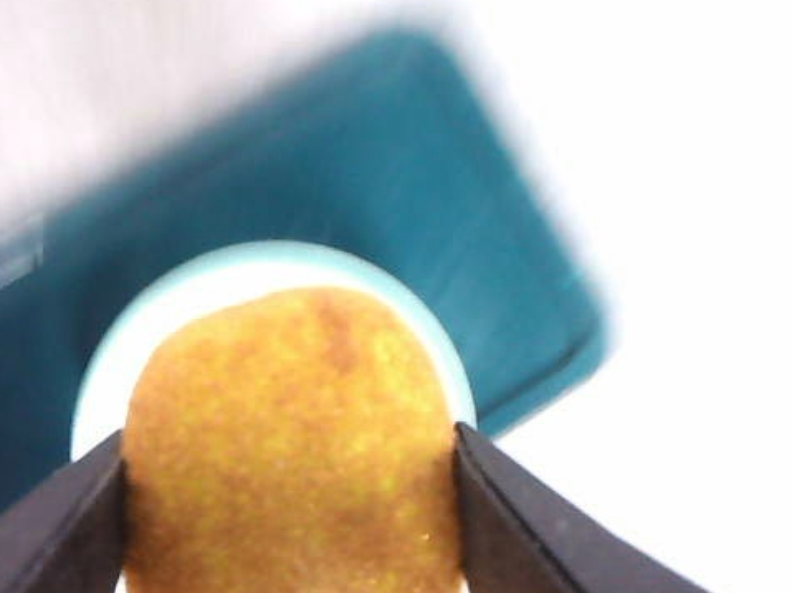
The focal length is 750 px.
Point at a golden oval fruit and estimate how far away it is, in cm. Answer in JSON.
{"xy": [291, 481], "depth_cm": 10.3}
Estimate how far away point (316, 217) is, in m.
0.296
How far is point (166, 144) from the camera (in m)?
0.293
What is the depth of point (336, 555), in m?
0.103
